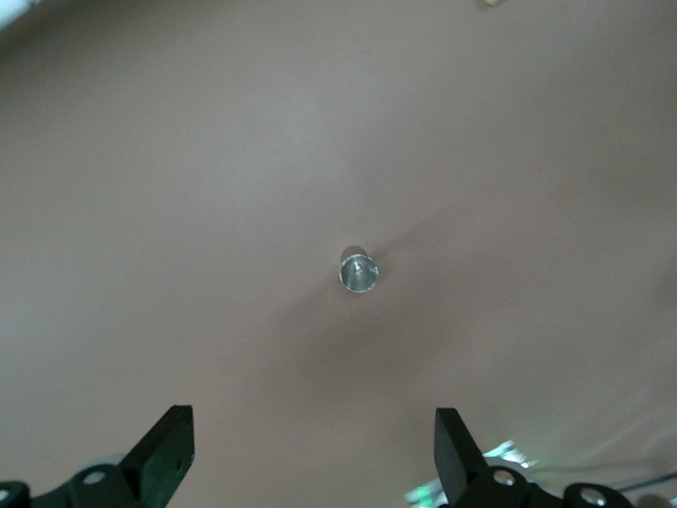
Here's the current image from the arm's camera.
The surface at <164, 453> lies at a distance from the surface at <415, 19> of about 24.3 inches.
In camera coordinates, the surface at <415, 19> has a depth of 22.5 inches.
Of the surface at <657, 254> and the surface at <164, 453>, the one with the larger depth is the surface at <657, 254>.
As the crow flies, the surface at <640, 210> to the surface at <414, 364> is 16.9 inches.
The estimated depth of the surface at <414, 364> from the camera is 26.1 inches.
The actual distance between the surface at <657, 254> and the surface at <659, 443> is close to 13.1 inches.
